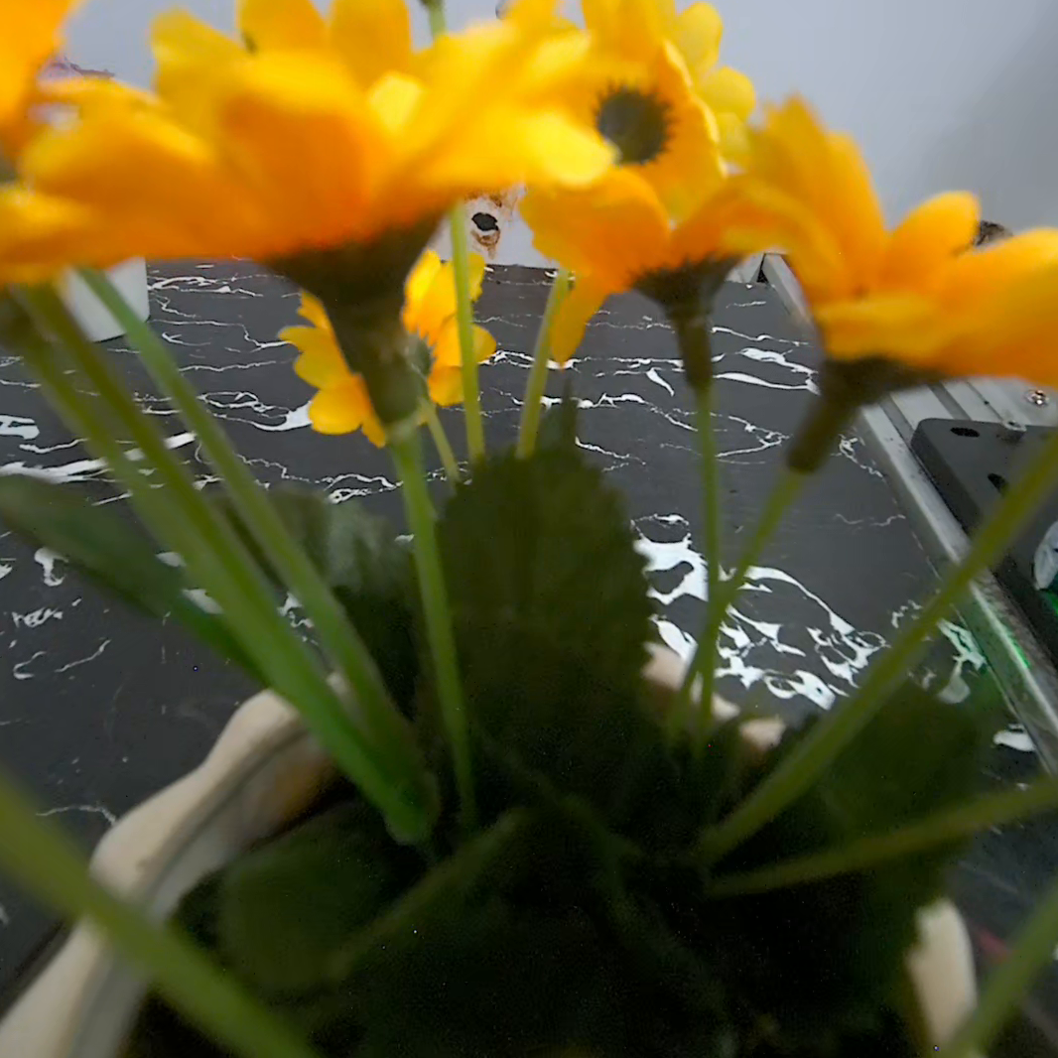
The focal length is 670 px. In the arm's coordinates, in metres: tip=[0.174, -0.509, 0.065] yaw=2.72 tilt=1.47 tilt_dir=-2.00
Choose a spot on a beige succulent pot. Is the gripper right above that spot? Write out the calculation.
Beige succulent pot: pixel (266, 773)
Going straight down, the gripper lands at: (497, 1002)
Offset right in the image ~ -0.033 m
Offset up in the image ~ 0.002 m
Image right, in the arm's axes = (cos(yaw), sin(yaw)) = (cos(2.72), sin(2.72)) = (-0.912, 0.409)
Image up, in the arm's axes = (-sin(yaw), cos(yaw)) = (-0.409, -0.912)
Move = offset right * image right + offset up * image up = -0.033 * (-0.912, 0.409) + 0.002 * (-0.409, -0.912) = (0.029, -0.015) m
New position = tip + move = (0.174, -0.509) + (0.029, -0.015) = (0.203, -0.524) m
Distance to move = sqrt(0.029**2 + (-0.015)**2) = 0.033 m
Lined up (within 0.02 m)? 0.033 >= 0.02, so no
